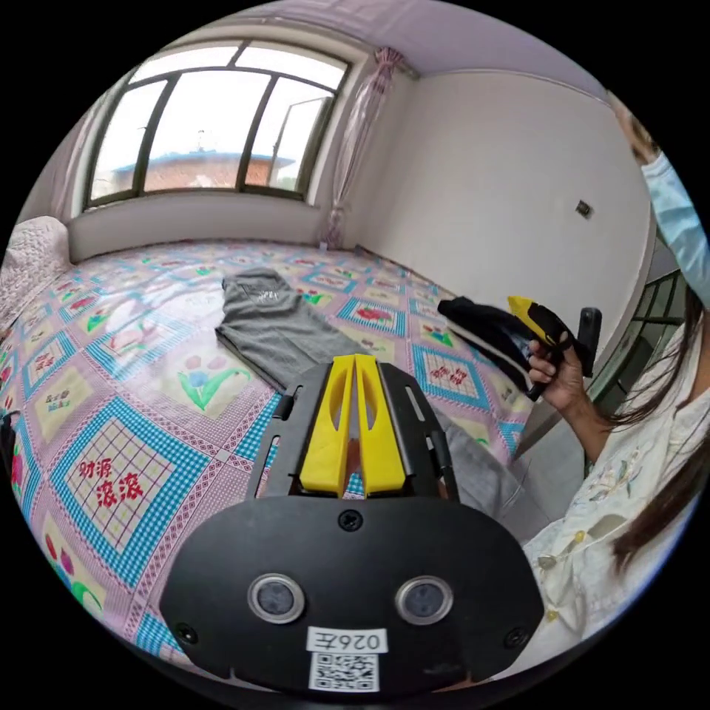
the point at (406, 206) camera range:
1323 millimetres
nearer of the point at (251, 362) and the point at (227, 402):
The point at (227, 402)
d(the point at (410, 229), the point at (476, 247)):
543 millimetres
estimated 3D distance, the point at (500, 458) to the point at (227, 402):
545 millimetres
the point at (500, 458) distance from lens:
353 millimetres
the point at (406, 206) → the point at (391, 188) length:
237 millimetres
